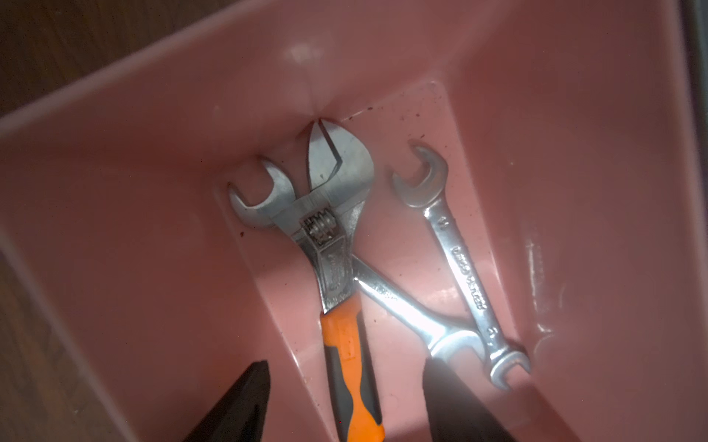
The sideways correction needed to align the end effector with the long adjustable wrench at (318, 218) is 0.017 m to the left.
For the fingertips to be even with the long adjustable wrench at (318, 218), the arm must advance 0.057 m.
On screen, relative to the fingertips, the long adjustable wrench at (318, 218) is higher.
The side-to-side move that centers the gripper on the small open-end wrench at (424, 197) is 0.041 m to the right.
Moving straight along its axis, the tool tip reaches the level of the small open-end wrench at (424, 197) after 0.068 m.
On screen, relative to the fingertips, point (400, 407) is lower.
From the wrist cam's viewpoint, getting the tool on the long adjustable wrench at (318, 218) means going up.
